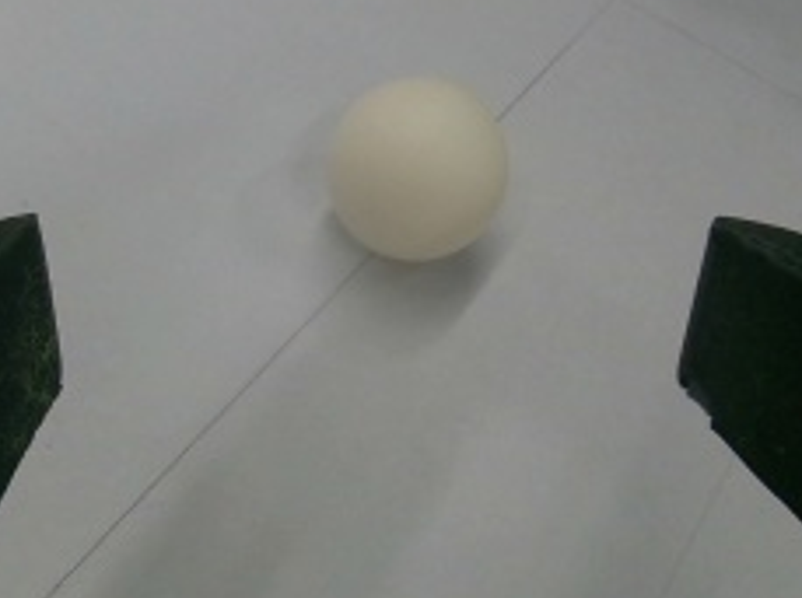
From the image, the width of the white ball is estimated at 3.7 cm.
